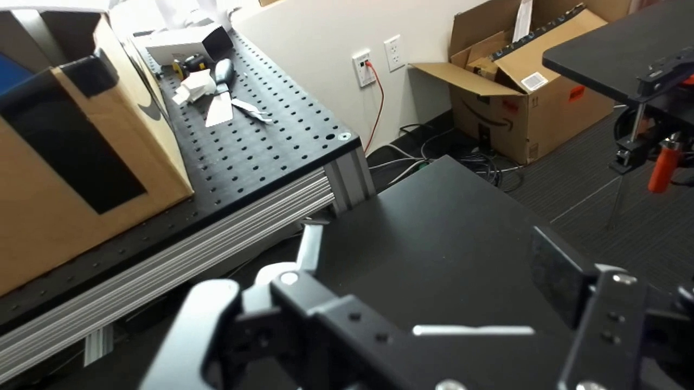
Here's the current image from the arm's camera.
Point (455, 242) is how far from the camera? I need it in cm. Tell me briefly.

Point (455, 242) sits about 39.5 cm away.

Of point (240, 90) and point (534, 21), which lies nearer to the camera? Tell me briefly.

Pretty sure it's point (240, 90).

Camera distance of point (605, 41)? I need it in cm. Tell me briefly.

Maybe 56.9 cm.

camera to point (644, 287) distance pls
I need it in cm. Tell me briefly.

It's about 11.3 cm away.

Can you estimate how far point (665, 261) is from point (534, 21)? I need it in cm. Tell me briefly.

They're about 102.6 cm apart.

